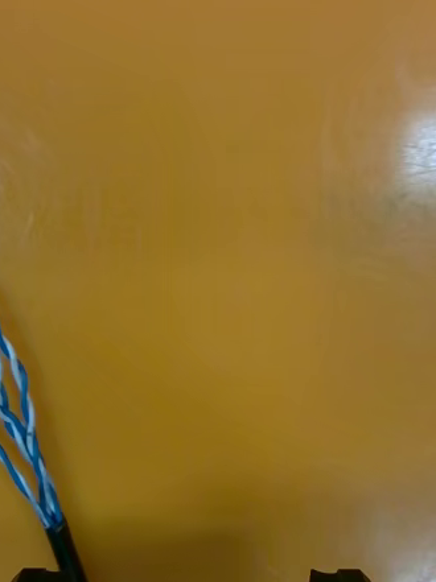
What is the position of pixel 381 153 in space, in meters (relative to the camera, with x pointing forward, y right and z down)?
(0.114, 0.034, -0.029)

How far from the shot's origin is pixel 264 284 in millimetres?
114

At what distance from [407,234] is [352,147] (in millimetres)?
22

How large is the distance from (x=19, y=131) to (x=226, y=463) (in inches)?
3.30

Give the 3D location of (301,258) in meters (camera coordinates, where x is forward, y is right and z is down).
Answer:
(0.114, 0.018, -0.007)

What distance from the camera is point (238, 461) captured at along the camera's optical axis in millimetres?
117

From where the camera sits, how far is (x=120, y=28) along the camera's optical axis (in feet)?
0.347

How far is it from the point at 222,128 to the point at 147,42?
0.87 inches

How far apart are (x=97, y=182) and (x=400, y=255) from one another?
0.067 metres

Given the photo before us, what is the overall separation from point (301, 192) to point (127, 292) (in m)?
0.043

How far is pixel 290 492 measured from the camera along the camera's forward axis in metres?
0.120

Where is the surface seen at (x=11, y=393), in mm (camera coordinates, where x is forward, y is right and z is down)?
(111, -45, 23)

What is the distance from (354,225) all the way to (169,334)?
0.152 feet

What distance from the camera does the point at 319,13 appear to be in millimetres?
110

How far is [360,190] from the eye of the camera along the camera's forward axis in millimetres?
115

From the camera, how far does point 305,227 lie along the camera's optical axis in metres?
0.114

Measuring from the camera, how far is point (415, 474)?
12.3cm

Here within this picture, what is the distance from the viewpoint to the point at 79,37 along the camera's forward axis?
0.105 m
